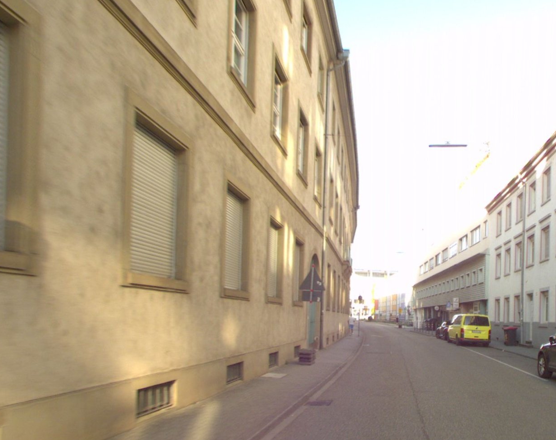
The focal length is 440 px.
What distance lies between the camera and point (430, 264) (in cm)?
5427

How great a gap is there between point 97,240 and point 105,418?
201 cm

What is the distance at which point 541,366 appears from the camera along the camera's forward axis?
10606mm

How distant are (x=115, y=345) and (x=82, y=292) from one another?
0.81m

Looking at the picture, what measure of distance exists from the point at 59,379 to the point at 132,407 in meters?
1.29

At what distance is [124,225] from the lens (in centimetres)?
594

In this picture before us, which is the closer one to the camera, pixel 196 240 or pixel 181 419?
pixel 181 419

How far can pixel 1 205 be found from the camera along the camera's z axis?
15.1 ft

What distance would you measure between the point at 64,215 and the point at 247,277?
531 cm

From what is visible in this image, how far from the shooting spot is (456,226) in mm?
41287

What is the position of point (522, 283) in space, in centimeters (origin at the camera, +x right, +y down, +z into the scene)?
(1372, 323, 2239)

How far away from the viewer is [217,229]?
28.0 feet

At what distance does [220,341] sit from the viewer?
841cm

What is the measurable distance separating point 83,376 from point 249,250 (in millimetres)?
5496

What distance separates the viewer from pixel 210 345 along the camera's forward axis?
7933 mm

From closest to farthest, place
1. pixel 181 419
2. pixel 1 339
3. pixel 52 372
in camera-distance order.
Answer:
pixel 1 339 → pixel 52 372 → pixel 181 419

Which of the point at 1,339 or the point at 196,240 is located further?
the point at 196,240

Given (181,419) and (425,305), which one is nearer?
(181,419)

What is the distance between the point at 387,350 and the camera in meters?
18.4

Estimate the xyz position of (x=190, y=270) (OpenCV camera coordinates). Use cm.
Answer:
(-134, 82, 736)

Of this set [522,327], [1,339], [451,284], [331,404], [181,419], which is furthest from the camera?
[451,284]

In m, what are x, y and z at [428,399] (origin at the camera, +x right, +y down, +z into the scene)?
(2.79, 3.25, 7.39)

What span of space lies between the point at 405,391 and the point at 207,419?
14.2ft
